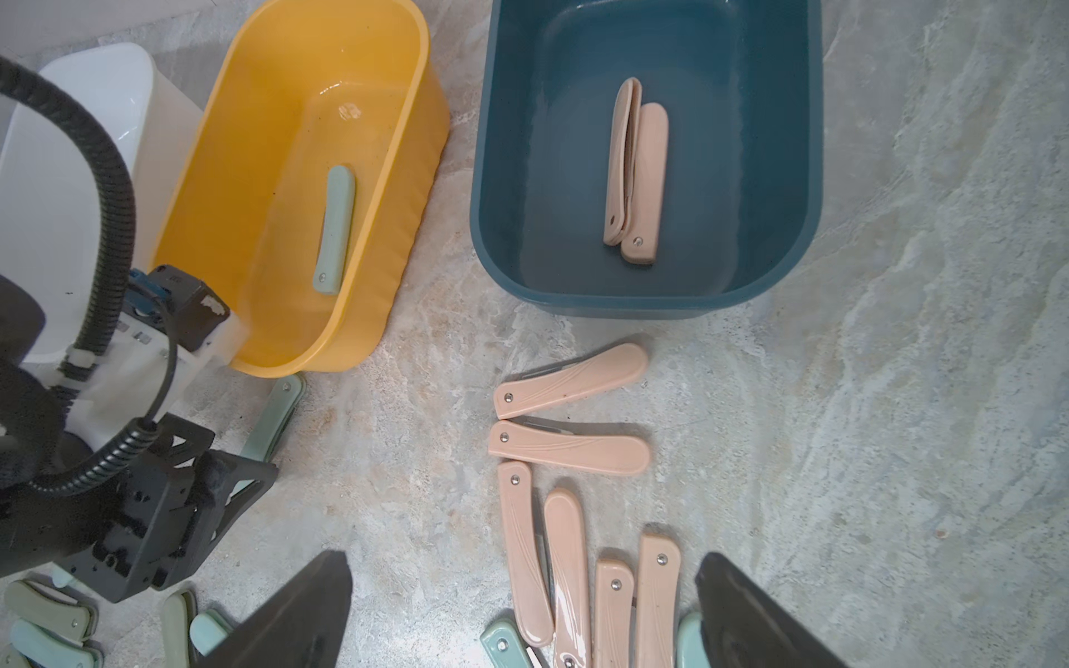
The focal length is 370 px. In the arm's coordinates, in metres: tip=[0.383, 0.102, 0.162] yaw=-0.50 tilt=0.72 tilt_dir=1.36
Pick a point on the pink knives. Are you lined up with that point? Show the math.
Pink knives: pixel (569, 451)
Where the gripper would land if lowered straight down: (576, 494)
Gap right in the image ≈ -0.004 m
Gap up in the image ≈ 0.023 m
Image right, in the arm's axes = (cos(yaw), sin(yaw)) = (cos(-0.50), sin(-0.50)) = (0.878, -0.479)
Image up, in the arm's axes = (-sin(yaw), cos(yaw)) = (0.479, 0.878)
Move = gap right × image right + gap up × image up = -0.004 × (0.878, -0.479) + 0.023 × (0.479, 0.878) = (0.008, 0.022) m
Goal = tip + move = (0.383, 0.102) + (0.008, 0.022) = (0.391, 0.124) m
Distance to move = √(0.008² + 0.022²) = 0.023 m
Lined up (within 0.02 m)? 0.023 ≥ 0.02, so no
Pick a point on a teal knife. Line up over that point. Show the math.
Teal knife: pixel (276, 412)
Where the gripper would land if lowered straight down: (576, 494)
Gap right in the image ≈ -0.231 m
Gap up in the image ≈ 0.048 m
Image right, in the arm's axes = (cos(yaw), sin(yaw)) = (cos(-0.50), sin(-0.50)) = (0.878, -0.479)
Image up, in the arm's axes = (-sin(yaw), cos(yaw)) = (0.479, 0.878)
Move = gap right × image right + gap up × image up = -0.231 × (0.878, -0.479) + 0.048 × (0.479, 0.878) = (-0.180, 0.153) m
Goal = tip + move = (0.383, 0.102) + (-0.180, 0.153) = (0.203, 0.255) m
Distance to move = √((-0.180)² + 0.153²) = 0.236 m
Lined up already (within 0.02 m)? 0.236 ≥ 0.02, so no
